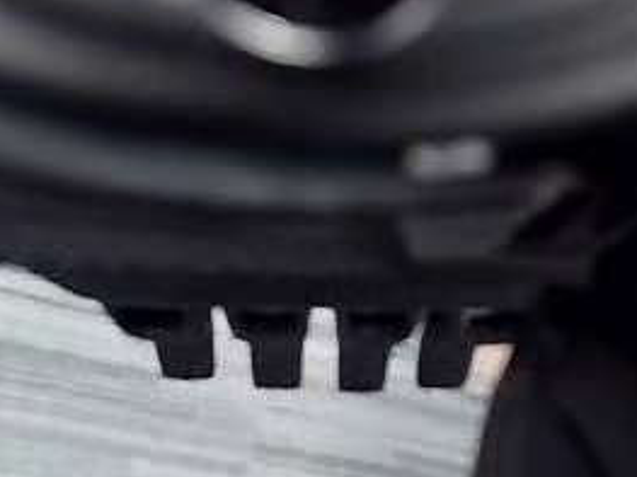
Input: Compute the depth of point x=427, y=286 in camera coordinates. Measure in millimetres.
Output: About 56 mm.
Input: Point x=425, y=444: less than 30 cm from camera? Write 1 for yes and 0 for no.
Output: 0
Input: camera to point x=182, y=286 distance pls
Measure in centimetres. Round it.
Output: Around 6 cm.
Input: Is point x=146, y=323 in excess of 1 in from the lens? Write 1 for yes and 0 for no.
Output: 1
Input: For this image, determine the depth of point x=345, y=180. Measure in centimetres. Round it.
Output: Around 4 cm.
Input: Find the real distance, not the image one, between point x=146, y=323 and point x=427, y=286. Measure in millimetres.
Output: I'd say 41 mm.
